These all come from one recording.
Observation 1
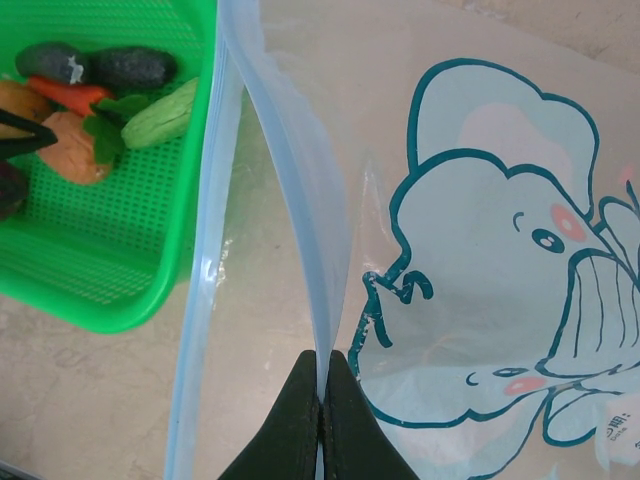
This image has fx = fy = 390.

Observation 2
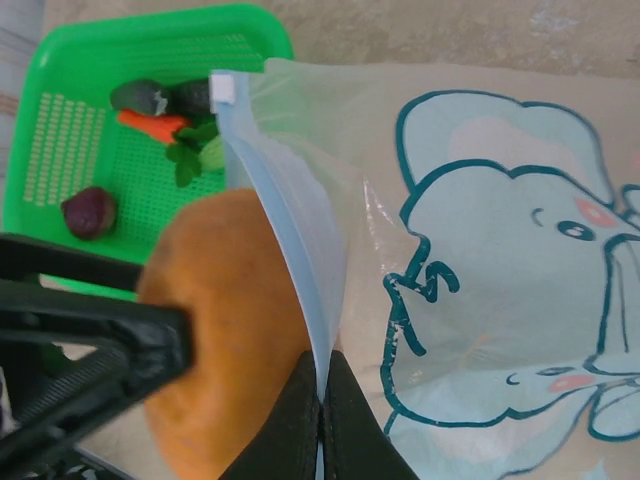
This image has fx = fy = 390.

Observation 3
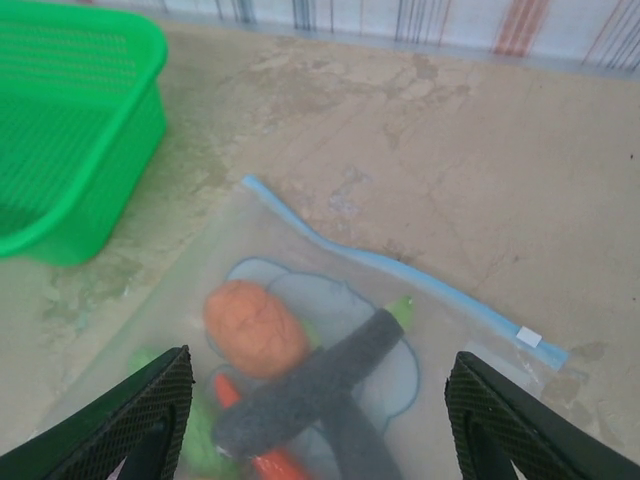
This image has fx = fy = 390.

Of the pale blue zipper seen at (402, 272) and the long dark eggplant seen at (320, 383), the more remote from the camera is the pale blue zipper.
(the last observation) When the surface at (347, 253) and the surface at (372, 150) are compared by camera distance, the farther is the surface at (372, 150).
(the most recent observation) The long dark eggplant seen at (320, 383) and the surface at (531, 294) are 19 centimetres apart.
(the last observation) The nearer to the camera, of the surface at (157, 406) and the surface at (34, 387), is the surface at (157, 406).
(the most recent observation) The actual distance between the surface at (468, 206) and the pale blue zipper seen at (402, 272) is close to 9 centimetres.
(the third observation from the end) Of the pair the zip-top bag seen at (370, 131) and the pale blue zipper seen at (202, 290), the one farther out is the pale blue zipper.
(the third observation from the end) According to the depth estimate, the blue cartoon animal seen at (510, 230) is 27 centimetres from the camera.
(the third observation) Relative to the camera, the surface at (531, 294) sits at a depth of 32 centimetres.
